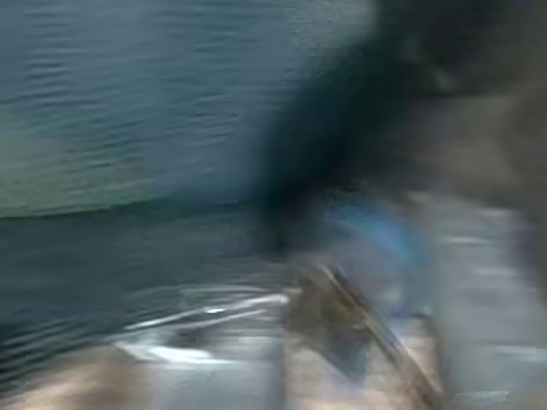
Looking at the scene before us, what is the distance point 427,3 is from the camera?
0.699ft

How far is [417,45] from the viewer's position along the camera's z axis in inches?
8.56

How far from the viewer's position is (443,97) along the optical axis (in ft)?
0.728

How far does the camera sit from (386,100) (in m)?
0.224

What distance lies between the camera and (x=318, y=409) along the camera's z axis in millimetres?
279

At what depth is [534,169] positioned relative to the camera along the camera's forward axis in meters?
0.241

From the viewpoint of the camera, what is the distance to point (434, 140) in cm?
22.6

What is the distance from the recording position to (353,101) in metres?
0.224

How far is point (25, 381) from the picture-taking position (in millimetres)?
294
